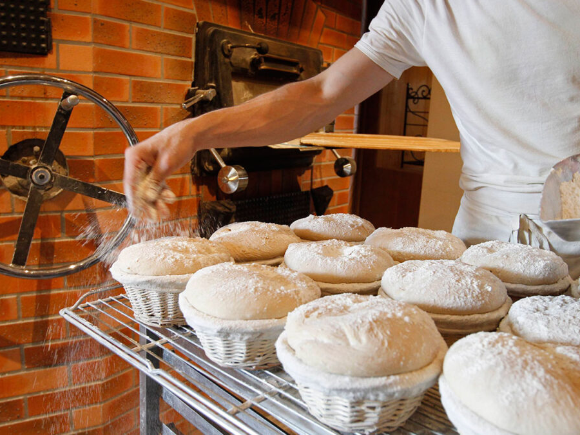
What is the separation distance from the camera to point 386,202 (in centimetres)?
393

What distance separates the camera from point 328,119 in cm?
134

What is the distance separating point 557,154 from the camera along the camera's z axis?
1.19m

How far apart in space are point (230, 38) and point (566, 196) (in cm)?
143

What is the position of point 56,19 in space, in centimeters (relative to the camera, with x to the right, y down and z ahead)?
(-72, -61, 153)

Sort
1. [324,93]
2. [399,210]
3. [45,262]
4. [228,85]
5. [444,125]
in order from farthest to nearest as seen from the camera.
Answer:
1. [399,210]
2. [444,125]
3. [228,85]
4. [45,262]
5. [324,93]

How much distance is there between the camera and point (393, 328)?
0.62m

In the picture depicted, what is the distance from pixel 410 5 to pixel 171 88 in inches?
38.4

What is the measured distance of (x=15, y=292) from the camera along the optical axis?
1.61 metres

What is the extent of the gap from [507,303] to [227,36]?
1.55m

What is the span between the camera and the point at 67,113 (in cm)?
144

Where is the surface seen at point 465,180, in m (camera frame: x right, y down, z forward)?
(0.50, -0.11, 1.38)

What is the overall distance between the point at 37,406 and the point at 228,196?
104 centimetres

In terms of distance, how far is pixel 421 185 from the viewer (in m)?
3.65

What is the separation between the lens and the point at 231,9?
203 cm

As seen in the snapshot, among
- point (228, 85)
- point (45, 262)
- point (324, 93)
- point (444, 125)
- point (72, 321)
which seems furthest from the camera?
point (444, 125)

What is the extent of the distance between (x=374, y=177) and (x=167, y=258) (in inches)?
125

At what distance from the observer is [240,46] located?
196cm

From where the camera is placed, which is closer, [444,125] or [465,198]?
[465,198]

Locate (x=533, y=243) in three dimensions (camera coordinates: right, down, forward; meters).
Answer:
(0.57, 0.06, 1.13)

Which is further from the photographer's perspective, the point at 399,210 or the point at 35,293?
the point at 399,210

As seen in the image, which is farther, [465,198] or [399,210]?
[399,210]

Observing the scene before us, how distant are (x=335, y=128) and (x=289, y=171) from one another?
45 centimetres
